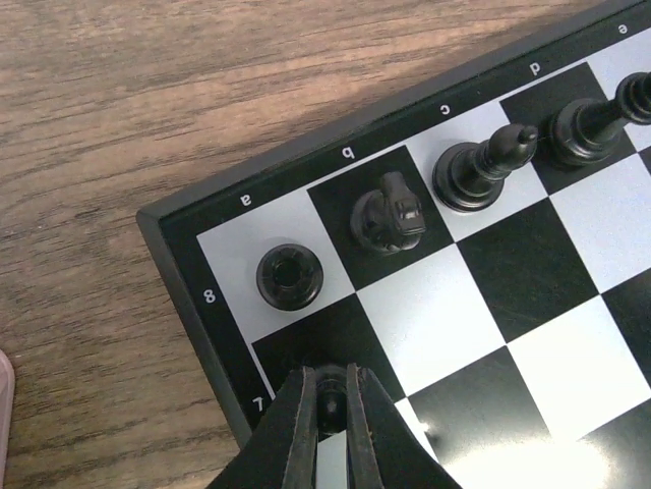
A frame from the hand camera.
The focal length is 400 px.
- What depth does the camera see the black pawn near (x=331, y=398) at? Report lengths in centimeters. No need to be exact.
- Approx. 9 centimeters.
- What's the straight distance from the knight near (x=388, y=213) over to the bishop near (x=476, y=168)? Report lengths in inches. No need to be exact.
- Approx. 1 inch.
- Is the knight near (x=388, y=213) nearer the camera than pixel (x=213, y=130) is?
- Yes.
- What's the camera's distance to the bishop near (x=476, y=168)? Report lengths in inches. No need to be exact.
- Approx. 4 inches.
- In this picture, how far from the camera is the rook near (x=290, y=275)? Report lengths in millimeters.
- Approx. 102 millimeters.
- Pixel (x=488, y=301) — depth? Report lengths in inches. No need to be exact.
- Approx. 4 inches.
